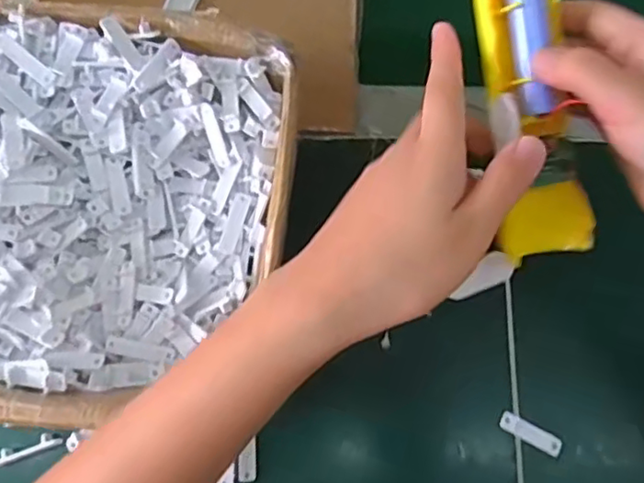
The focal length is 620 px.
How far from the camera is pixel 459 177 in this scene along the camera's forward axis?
0.258 meters

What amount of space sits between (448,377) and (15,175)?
0.898ft

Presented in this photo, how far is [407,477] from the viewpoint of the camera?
367 millimetres

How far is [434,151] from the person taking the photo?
0.262 metres

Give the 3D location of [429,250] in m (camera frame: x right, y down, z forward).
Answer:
(0.044, 0.003, 0.244)

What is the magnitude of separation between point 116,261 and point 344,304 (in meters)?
0.179

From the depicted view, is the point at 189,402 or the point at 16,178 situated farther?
the point at 16,178

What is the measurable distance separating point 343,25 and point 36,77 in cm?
20.9

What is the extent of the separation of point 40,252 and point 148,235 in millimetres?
57

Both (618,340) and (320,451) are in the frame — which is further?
(618,340)

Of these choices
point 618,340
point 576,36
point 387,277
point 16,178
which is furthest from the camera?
point 618,340

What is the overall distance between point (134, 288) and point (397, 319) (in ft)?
0.600

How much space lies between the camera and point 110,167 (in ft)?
1.236

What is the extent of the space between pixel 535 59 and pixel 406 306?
0.446 feet

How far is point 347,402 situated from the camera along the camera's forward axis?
15.11 inches

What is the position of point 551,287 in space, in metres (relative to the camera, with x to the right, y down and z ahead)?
(0.183, 0.037, 0.477)

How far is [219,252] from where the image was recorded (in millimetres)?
374

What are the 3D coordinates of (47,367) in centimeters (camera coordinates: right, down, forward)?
(-13.9, 6.4, 33.6)

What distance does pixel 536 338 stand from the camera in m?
0.487

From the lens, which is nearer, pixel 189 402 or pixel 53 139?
pixel 189 402

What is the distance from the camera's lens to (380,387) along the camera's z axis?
383mm

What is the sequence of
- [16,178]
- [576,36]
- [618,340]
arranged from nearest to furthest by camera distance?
[576,36] < [16,178] < [618,340]

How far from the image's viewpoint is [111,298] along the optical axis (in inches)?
14.46
